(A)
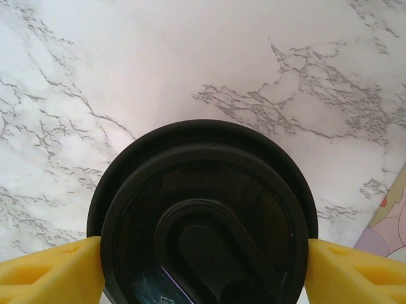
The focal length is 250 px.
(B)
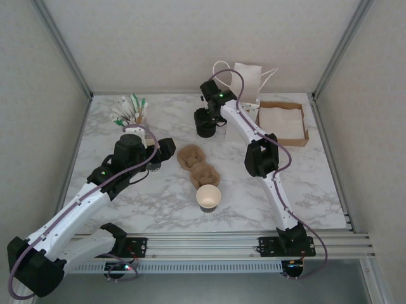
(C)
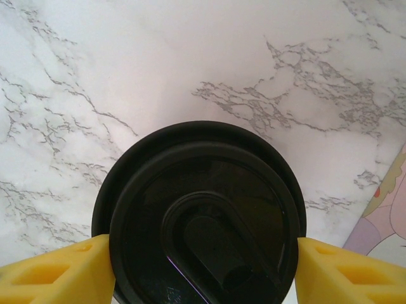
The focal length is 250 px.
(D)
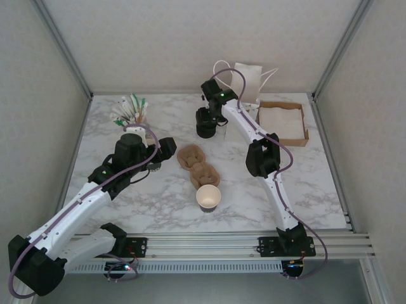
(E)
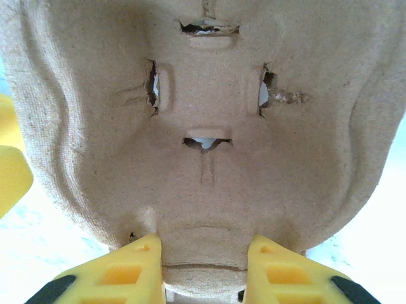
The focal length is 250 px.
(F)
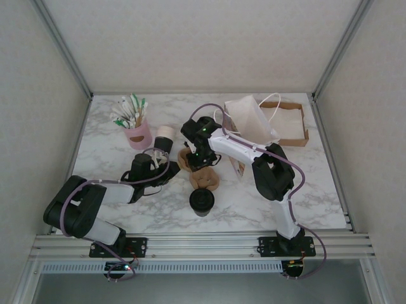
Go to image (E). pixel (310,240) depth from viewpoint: 0.082 metres
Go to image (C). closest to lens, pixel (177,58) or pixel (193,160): pixel (193,160)
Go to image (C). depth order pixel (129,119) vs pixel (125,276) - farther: pixel (129,119)
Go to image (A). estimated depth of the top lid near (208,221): 0.089 metres
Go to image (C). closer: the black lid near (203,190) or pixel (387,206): the black lid near (203,190)
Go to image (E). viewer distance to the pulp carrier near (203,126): 0.113 metres
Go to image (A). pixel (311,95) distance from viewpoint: 0.153 metres
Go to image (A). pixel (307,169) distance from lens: 0.154 metres
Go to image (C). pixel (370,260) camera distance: 0.071 metres
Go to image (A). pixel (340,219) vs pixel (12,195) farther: pixel (12,195)
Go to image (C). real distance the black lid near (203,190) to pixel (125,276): 0.041 metres
